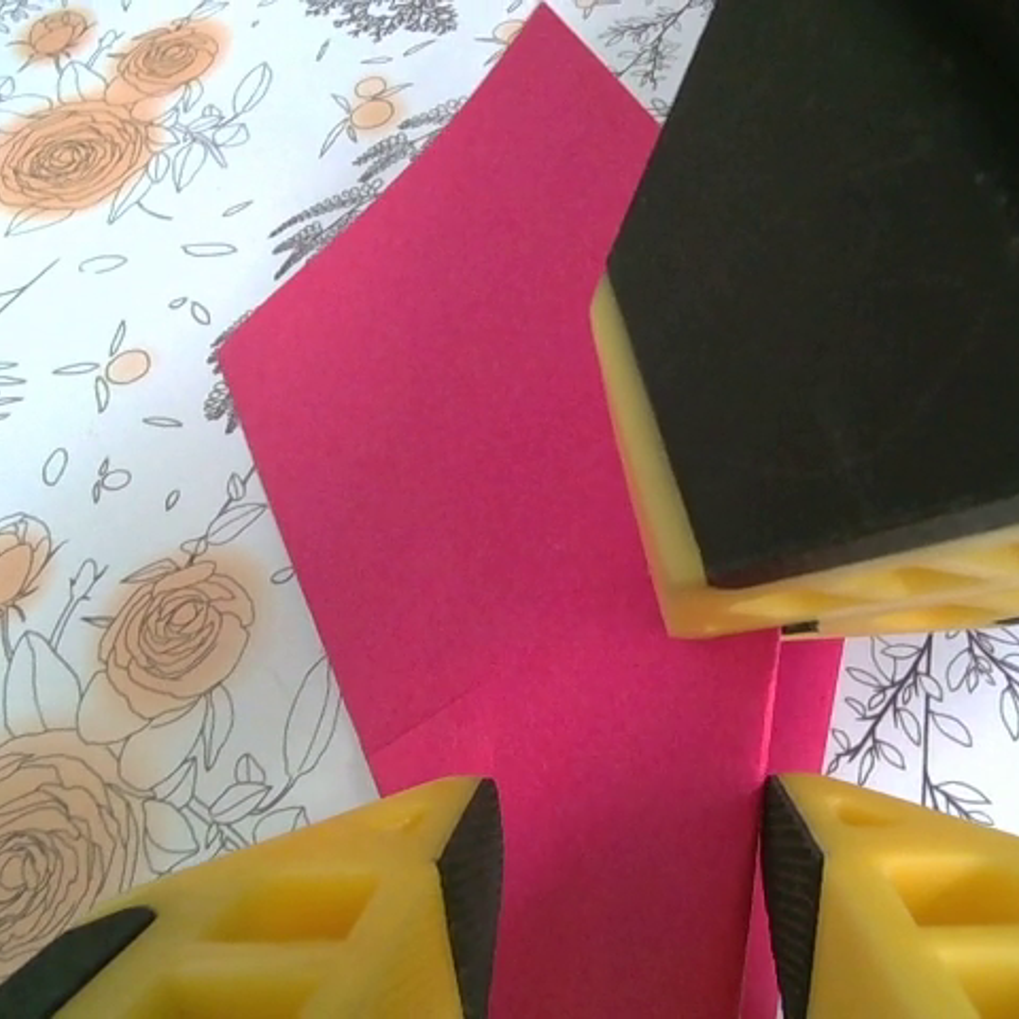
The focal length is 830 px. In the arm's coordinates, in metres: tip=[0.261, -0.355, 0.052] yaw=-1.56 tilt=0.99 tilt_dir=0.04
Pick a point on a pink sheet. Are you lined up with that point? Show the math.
Pink sheet: pixel (417, 387)
Going straight down, the gripper lands at: (635, 834)
Error right in the picture ~ -0.037 m
Error up in the picture ~ 0.076 m
Picture right, in the arm's axes = (cos(yaw), sin(yaw)) = (cos(-1.56), sin(-1.56)) = (0.011, -1.000)
Picture up, in the arm's axes = (-sin(yaw), cos(yaw)) = (1.000, 0.011)
Move = error right * picture right + error up * picture up = -0.037 * (0.011, -1.000) + 0.076 * (1.000, 0.011) = (0.076, 0.038) m
New position = tip + move = (0.261, -0.355) + (0.076, 0.038) = (0.337, -0.317) m
Distance to move = sqrt(0.076**2 + 0.038**2) = 0.085 m
Lined up (within 0.02 m)? 0.085 >= 0.02, so no
